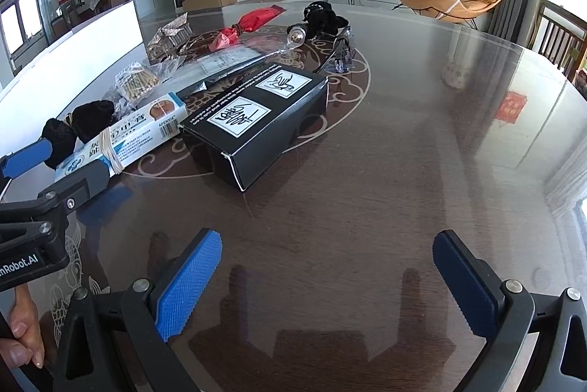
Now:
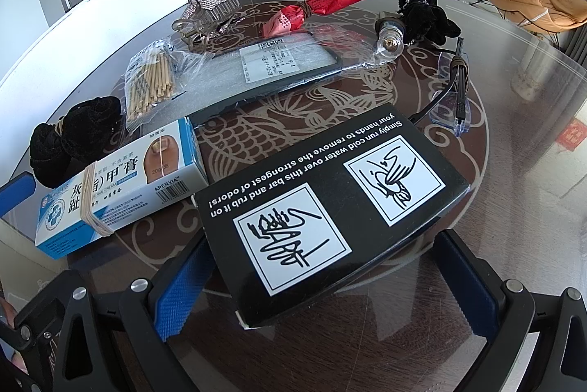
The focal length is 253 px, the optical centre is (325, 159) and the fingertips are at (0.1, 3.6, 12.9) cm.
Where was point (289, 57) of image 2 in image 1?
[231, 57]
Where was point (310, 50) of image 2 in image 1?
[244, 51]
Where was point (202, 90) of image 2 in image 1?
[178, 81]
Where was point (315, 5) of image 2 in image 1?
[244, 25]
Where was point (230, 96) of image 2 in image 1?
[198, 80]
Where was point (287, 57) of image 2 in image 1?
[230, 57]
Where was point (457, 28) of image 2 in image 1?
[344, 20]
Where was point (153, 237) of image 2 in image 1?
[155, 162]
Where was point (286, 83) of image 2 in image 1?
[232, 69]
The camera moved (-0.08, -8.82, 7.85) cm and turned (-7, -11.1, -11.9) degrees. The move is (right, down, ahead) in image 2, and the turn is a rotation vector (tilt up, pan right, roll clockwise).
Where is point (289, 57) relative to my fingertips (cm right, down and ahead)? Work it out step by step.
In image 1: (231, 57)
Lens distortion: too large to triangulate
Depth ≈ 18.7 cm
Right of the camera ≈ -2.8 cm
Down from the camera ≈ -8.0 cm
From the fingertips = (right, down, depth) - fingertips = (-2.8, -8.0, 18.7) - (0.1, 3.6, 12.9) = (-2.9, -11.6, 5.8) cm
Is that point where the fingertips would close? no
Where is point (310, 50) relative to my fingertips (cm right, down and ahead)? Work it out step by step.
In image 1: (244, 51)
Lens distortion: too large to triangulate
Depth ≈ 19.1 cm
Right of the camera ≈ -1.1 cm
Down from the camera ≈ -8.7 cm
From the fingertips = (right, down, depth) - fingertips = (-1.1, -8.7, 19.1) - (0.1, 3.6, 12.9) = (-1.2, -12.3, 6.2) cm
Is that point where the fingertips would close? no
